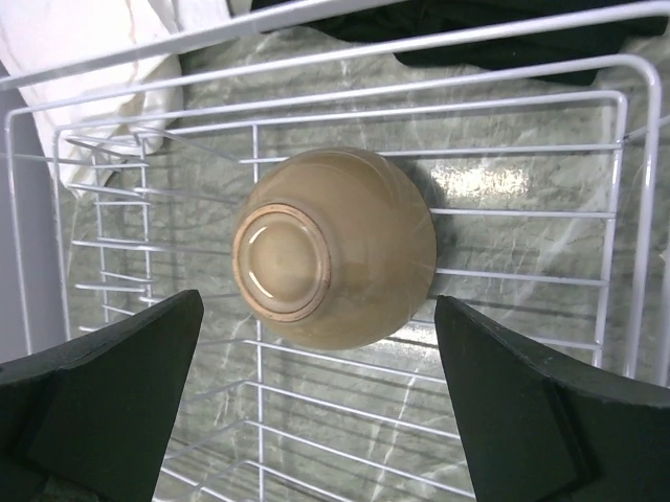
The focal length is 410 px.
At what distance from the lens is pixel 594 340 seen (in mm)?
201

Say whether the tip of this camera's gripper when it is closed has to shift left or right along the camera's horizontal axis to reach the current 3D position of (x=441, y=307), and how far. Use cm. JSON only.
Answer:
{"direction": "right", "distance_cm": 4.4}

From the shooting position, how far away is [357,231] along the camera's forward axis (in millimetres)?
168

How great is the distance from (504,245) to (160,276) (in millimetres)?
272

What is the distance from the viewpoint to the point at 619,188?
18.9 centimetres

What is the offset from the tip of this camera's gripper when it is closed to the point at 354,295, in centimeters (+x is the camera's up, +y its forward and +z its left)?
(0.0, 2.2, -1.5)

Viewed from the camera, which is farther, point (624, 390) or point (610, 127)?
point (610, 127)

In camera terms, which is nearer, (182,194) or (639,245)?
(639,245)

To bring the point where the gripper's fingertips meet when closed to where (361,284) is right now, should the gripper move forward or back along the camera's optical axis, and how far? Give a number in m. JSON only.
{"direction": "forward", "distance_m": 0.021}

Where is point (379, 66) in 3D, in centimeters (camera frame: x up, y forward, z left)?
(10.8, 23.5, -2.6)

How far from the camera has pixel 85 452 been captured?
0.082 meters

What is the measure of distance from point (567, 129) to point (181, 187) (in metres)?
0.266

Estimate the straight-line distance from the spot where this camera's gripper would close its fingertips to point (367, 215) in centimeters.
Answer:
4.5

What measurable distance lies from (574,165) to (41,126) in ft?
1.439

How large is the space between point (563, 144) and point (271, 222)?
0.145 meters

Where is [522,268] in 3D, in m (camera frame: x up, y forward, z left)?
(-0.008, 0.213, -0.099)

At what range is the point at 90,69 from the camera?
29.0cm

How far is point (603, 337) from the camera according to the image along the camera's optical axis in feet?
0.653

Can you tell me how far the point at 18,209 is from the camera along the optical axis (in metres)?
0.422

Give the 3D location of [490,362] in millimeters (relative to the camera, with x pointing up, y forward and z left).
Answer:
(-26, 98, -38)

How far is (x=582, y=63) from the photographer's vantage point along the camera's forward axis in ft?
0.588

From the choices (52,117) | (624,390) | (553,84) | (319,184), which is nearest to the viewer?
(624,390)

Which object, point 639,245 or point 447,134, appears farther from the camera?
point 447,134

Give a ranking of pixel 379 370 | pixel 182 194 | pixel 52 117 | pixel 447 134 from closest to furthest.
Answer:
1. pixel 447 134
2. pixel 379 370
3. pixel 182 194
4. pixel 52 117

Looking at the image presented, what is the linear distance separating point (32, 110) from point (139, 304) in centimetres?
17.9

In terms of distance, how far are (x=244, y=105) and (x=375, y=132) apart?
9.9 centimetres

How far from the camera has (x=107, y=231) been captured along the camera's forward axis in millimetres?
376
